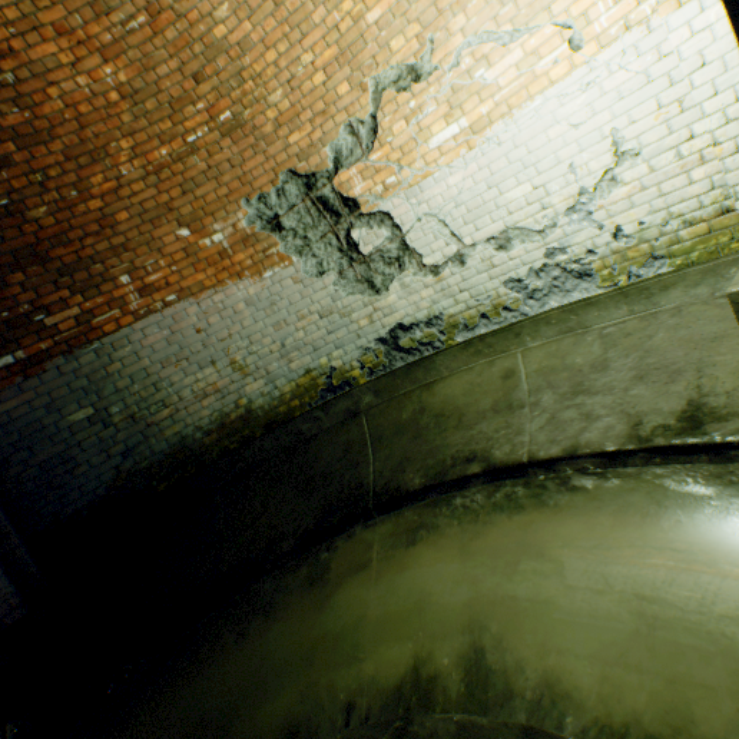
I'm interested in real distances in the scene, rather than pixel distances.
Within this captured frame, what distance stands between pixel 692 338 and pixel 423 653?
8.78ft

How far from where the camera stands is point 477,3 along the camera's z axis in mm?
3321

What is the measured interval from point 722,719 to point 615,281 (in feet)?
9.94

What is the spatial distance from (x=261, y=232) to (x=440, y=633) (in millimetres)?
3882

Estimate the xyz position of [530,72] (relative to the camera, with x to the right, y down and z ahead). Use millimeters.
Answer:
(1223, -2272, 3399)

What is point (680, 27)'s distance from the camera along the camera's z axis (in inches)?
105

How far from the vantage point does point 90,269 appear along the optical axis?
436 cm

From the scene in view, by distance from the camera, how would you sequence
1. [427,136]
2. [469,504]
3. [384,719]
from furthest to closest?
[427,136] > [469,504] > [384,719]

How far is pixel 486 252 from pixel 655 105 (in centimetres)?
159

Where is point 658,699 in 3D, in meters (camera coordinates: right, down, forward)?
(0.95, 1.08, 1.62)

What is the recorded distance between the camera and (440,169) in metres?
4.07

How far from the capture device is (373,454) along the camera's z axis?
4.35 metres

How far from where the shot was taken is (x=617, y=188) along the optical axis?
3.45 metres

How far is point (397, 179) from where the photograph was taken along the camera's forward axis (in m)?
4.27

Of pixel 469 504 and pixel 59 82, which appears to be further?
pixel 59 82

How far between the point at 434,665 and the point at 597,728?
72 centimetres

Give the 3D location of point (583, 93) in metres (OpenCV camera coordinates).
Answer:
(1.57, -2.03, 3.29)

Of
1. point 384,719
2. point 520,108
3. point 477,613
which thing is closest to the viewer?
point 384,719

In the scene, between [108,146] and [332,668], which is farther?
[108,146]

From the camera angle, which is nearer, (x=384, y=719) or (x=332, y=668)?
(x=384, y=719)

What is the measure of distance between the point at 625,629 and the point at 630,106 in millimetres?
3236

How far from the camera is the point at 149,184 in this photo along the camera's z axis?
434cm

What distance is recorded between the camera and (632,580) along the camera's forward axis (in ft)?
6.82
